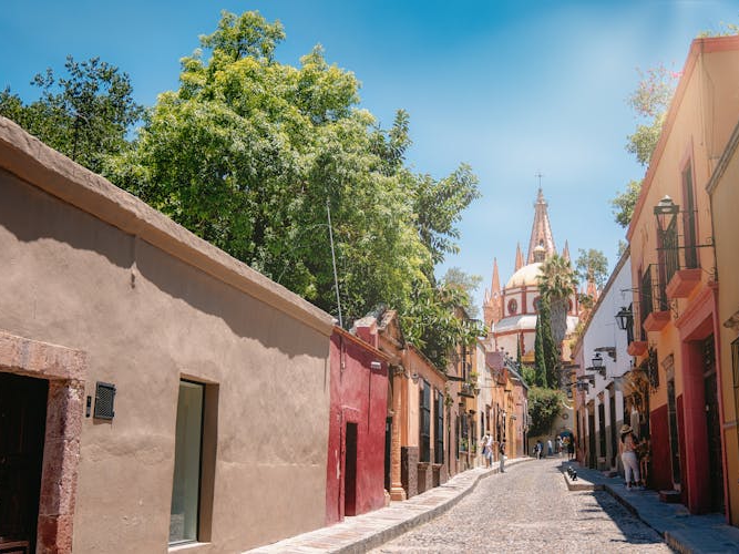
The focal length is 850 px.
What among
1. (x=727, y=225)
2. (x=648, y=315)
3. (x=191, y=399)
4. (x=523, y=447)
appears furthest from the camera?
(x=523, y=447)

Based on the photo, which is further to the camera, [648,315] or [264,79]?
[264,79]

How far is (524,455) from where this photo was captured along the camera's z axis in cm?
6204

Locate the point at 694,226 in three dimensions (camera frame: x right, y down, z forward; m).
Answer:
(4.73, -0.74, 12.38)

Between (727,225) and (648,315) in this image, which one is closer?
(727,225)

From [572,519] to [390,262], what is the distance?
27.4 feet

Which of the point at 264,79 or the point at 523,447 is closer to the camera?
the point at 264,79

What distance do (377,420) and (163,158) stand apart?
929cm

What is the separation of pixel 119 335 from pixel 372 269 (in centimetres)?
1429

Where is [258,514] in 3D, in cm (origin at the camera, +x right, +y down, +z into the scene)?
(-119, 256, 917)

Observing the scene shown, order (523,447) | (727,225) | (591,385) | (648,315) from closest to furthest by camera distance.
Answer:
(727,225)
(648,315)
(591,385)
(523,447)

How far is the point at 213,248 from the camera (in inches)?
315

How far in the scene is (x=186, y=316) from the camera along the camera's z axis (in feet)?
24.7

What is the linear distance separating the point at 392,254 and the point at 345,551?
11.3 m

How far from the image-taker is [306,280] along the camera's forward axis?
20085 mm

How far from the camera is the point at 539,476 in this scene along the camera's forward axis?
2780 cm

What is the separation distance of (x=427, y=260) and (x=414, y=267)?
186 cm

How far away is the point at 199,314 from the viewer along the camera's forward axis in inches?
307

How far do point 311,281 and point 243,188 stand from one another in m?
2.88

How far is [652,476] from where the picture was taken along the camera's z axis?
18.1 metres

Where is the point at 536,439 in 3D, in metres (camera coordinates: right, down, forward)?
(12.77, 12.39, 64.88)

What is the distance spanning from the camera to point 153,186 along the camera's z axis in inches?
833

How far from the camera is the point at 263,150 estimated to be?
1971cm
